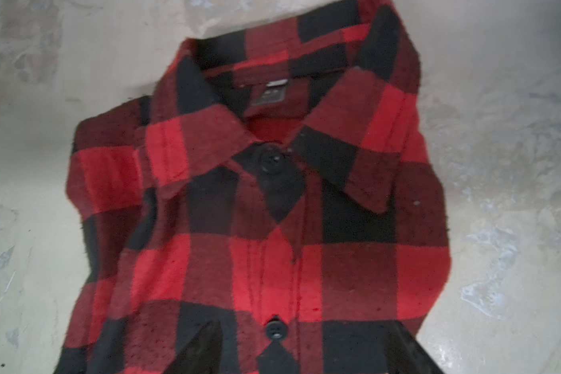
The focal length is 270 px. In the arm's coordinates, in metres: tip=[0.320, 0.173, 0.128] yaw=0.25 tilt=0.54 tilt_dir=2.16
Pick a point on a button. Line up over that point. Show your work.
Button: pixel (276, 329)
Spot straight below the gripper: (315, 299)
Gap right in the picture: about -0.021 m
Gap up in the picture: about -0.016 m
Picture right, in the arm's axes = (cos(yaw), sin(yaw)) = (cos(0.25), sin(0.25)) = (0.969, 0.247)
Picture up, in the arm's axes = (-sin(yaw), cos(yaw)) = (-0.247, 0.969)
Move = gap right * picture right + gap up * picture up = -0.021 * (0.969, 0.247) + (-0.016) * (-0.247, 0.969) = (-0.016, -0.021) m
Goal = tip + move = (0.320, 0.173) + (-0.016, -0.021) = (0.304, 0.152) m
Length of the move = sqrt((-0.016)^2 + (-0.021)^2) = 0.026 m
Lined up before moving (within 0.02 m)? 0.026 >= 0.02, so no
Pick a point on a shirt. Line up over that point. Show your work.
Shirt: pixel (257, 200)
Spot straight below the gripper: (315, 299)
Gap right in the picture: about -0.036 m
Gap up in the picture: about 0.046 m
Picture right, in the arm's axes = (cos(yaw), sin(yaw)) = (cos(0.25), sin(0.25)) = (0.969, 0.247)
Picture up, in the arm's axes = (-sin(yaw), cos(yaw)) = (-0.247, 0.969)
Move = gap right * picture right + gap up * picture up = -0.036 * (0.969, 0.247) + 0.046 * (-0.247, 0.969) = (-0.046, 0.036) m
Goal = tip + move = (0.320, 0.173) + (-0.046, 0.036) = (0.274, 0.209) m
Length of the move = sqrt((-0.046)^2 + 0.036^2) = 0.058 m
Lined up before moving (within 0.02 m)? 0.058 >= 0.02, so no
